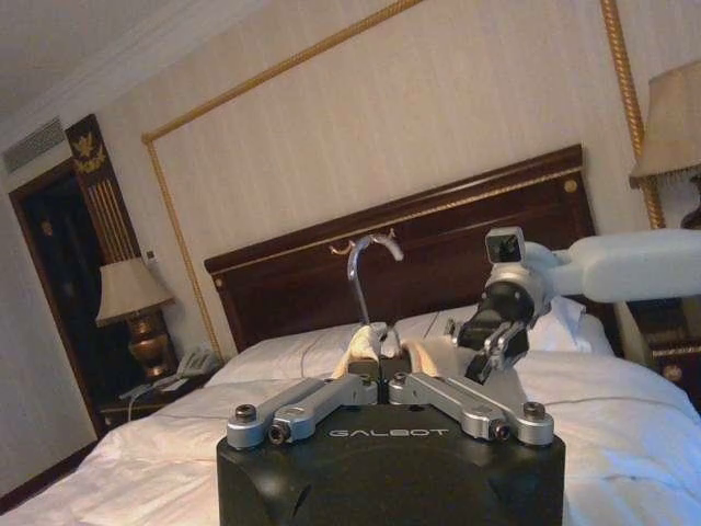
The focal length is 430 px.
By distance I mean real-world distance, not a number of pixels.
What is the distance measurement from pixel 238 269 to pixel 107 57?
1.48 metres

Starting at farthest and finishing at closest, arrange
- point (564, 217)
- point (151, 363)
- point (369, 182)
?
point (151, 363) → point (369, 182) → point (564, 217)

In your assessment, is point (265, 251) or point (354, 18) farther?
point (265, 251)

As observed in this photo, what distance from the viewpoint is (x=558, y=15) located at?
5.304ft

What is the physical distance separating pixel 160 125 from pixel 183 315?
3.799 ft

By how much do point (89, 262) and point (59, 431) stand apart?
1299mm

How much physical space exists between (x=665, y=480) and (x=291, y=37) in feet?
7.07

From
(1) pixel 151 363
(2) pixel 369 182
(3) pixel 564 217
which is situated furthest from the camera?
(1) pixel 151 363

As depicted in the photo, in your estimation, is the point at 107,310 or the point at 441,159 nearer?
the point at 441,159

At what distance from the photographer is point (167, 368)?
2.61 meters

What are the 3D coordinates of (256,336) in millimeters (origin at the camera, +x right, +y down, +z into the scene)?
(-541, 390, 2463)

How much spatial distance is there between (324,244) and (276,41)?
1.02 m

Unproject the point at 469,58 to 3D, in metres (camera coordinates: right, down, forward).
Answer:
(0.486, -0.867, 1.773)

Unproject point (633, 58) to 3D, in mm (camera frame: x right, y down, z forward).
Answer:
(1022, -761, 1552)

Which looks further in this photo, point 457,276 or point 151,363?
point 151,363

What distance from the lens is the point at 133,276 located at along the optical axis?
248.5 centimetres

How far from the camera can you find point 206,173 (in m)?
2.44

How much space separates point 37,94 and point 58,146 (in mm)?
329

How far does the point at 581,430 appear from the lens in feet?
2.74

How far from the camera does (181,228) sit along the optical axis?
260.7 centimetres

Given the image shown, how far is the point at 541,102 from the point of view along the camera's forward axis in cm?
170.1

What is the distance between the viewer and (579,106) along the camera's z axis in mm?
1649

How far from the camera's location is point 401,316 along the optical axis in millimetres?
2079
